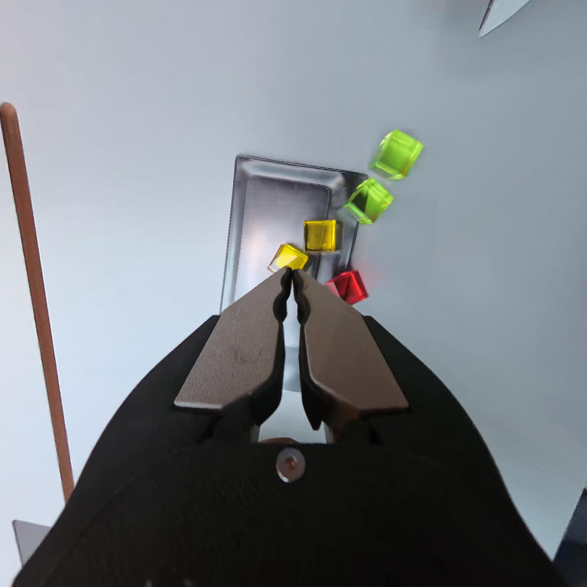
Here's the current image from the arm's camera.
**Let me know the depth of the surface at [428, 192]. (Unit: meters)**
Depth: 0.206 meters.

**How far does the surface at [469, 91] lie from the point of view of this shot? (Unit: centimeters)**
Maybe 18.7 centimeters.

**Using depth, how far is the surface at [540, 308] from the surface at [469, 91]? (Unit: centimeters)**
It's about 18.7 centimeters.

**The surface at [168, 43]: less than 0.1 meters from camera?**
No.

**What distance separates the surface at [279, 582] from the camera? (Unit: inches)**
Somewhere near 1.5 inches.

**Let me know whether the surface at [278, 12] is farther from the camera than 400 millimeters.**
No.

